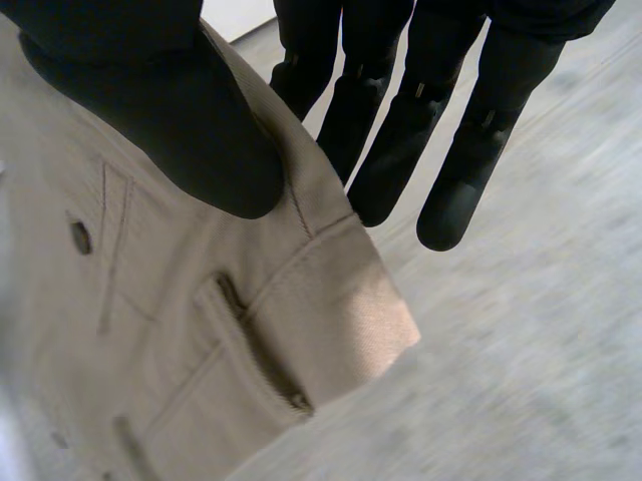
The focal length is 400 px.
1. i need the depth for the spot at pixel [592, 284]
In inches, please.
The spot at pixel [592, 284] is at a depth of 20.9 in.
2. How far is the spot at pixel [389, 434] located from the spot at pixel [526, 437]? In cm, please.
Between the spot at pixel [389, 434] and the spot at pixel [526, 437], the distance is 16.0 cm.
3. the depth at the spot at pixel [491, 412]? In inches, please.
In camera coordinates, the spot at pixel [491, 412] has a depth of 19.0 in.
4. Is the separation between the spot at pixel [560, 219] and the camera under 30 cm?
No.
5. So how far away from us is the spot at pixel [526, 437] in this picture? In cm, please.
The z-distance from the camera to the spot at pixel [526, 437] is 46.5 cm.
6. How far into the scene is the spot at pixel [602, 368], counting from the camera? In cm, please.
From the viewpoint of this photo, the spot at pixel [602, 368] is 48.6 cm away.
